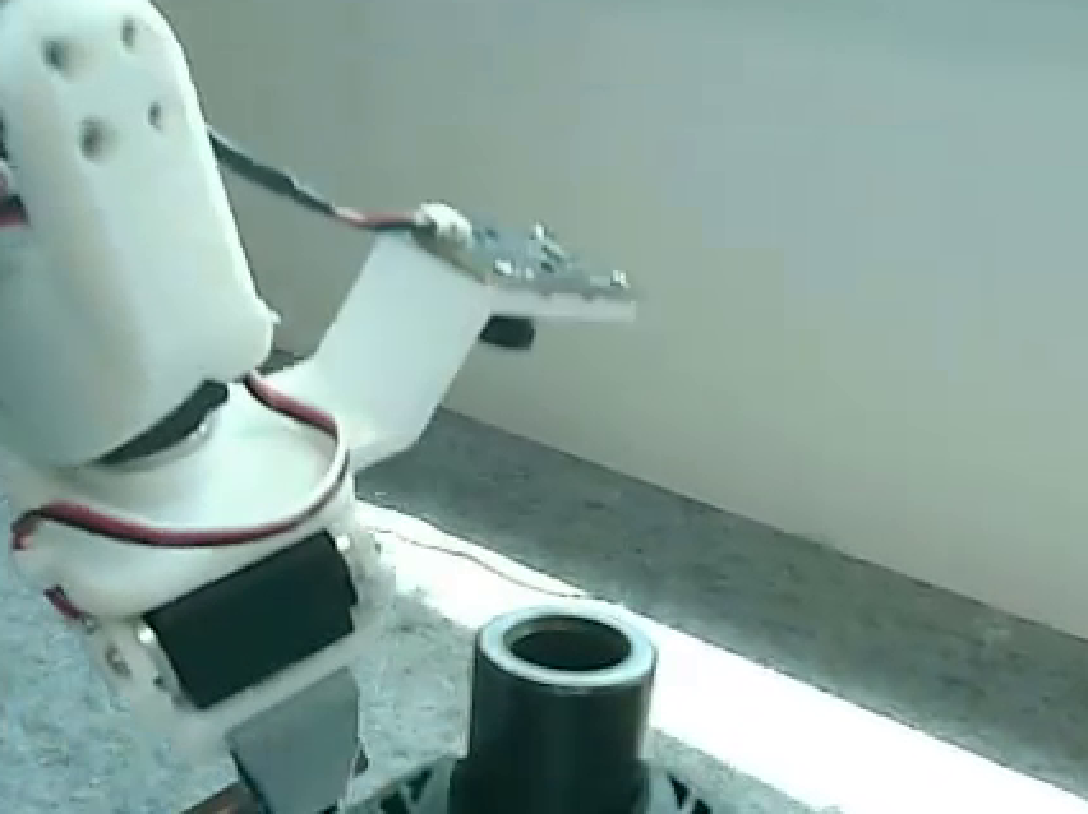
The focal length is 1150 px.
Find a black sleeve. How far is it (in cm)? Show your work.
Location: (558, 779)
Edge pixels: (456, 780), (642, 796)
Size in the image = √((642 - 456)² + (796 - 780)²) = 187 px
Physical size ≈ 1.9 cm
Distance from the camera = focal length · physical size / size in the image = 1150 · 1.9 / 187 = 11.7 cm
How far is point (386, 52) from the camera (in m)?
0.546
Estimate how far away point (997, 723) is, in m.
0.406
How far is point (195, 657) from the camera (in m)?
0.188
